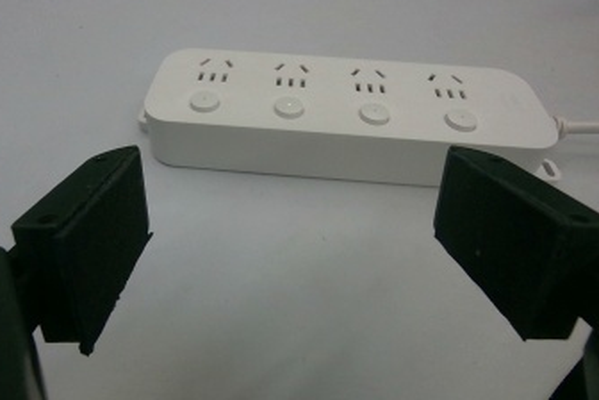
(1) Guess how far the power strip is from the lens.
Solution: 18.8 centimeters.
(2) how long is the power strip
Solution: 20.0 centimeters.
